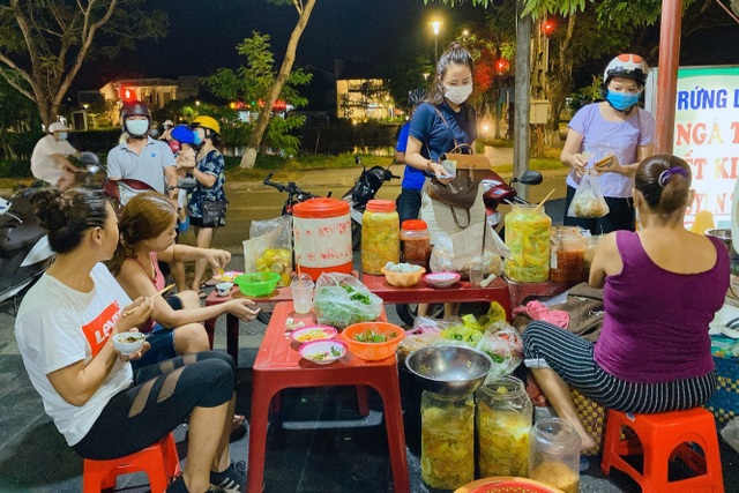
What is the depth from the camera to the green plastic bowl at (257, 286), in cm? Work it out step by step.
Edge pixels: (234, 281), (280, 280)
Actual span across the line of sight: about 26.2 cm
Apparent span = sqrt((280 - 234)^2 + (281 - 280)^2) = 46 px
Focal length: about 590 px
Distance from the camera = focal length * actual span / apparent span = 590 * 26.2 / 46 = 336.0 cm
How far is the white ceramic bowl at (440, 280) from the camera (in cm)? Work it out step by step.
Edge pixels: (424, 280), (460, 280)
Actual span across the line of sight: about 20.5 cm
Apparent span = 460 - 424 = 36 px
Distance from the camera = focal length * actual span / apparent span = 590 * 20.5 / 36 = 336.0 cm
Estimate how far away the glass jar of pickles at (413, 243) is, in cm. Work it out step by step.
Edge pixels: (420, 219), (424, 267)
Actual span across the line of sight: about 30.6 cm
Apparent span = sqrt((424 - 420)^2 + (267 - 219)^2) = 48 px
Distance from the camera = focal length * actual span / apparent span = 590 * 30.6 / 48 = 376.1 cm
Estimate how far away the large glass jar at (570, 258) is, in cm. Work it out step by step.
Edge pixels: (568, 226), (568, 284)
Actual span across the line of sight: about 34.9 cm
Apparent span = 284 - 226 = 58 px
Distance from the camera = focal length * actual span / apparent span = 590 * 34.9 / 58 = 355.0 cm
